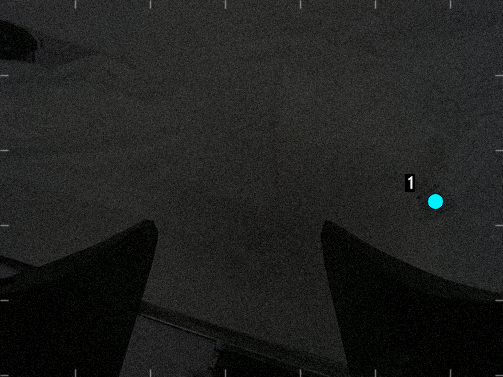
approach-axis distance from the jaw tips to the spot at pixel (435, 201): 66 mm
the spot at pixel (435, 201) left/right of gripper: Right
